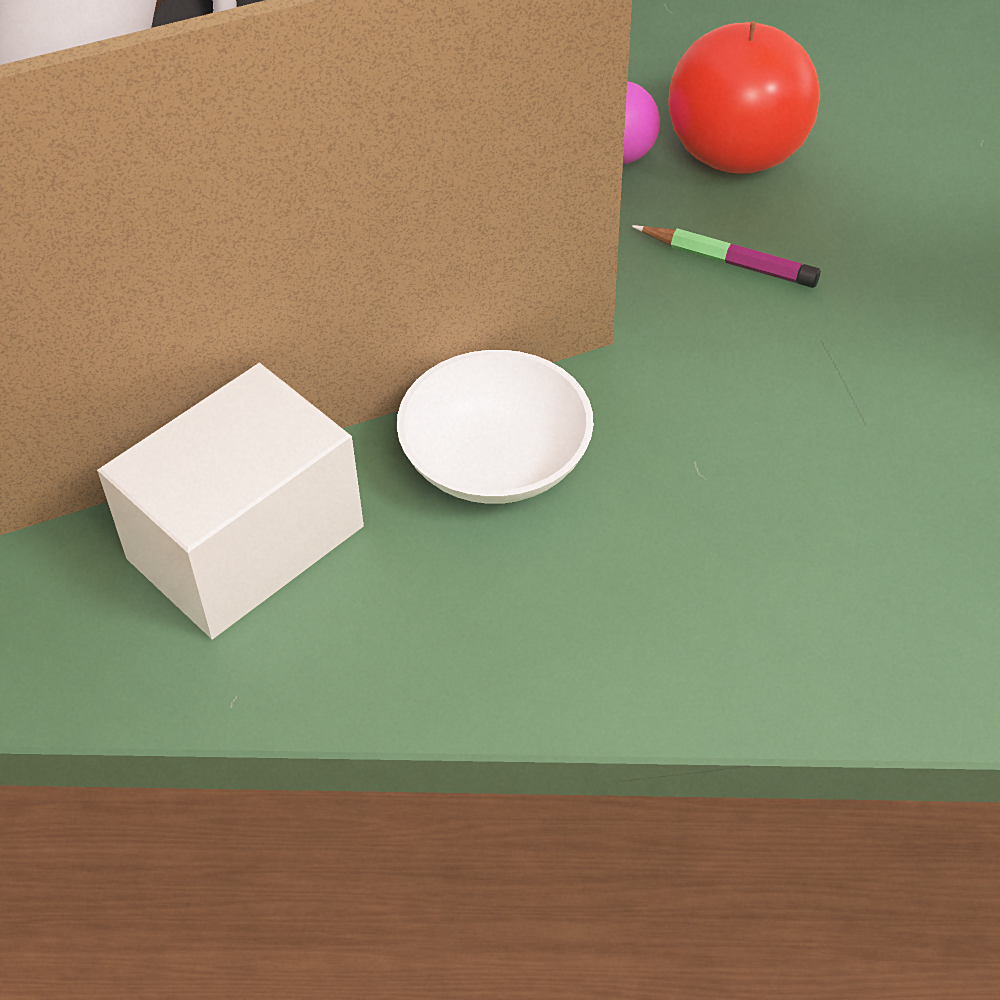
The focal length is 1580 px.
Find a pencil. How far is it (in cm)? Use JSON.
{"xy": [736, 255], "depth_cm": 78.0}
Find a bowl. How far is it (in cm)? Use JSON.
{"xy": [495, 425], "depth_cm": 71.7}
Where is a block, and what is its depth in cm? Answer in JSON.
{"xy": [234, 498], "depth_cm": 61.9}
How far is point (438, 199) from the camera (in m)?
0.64
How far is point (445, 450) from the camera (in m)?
0.71
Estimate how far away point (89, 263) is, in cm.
59.9
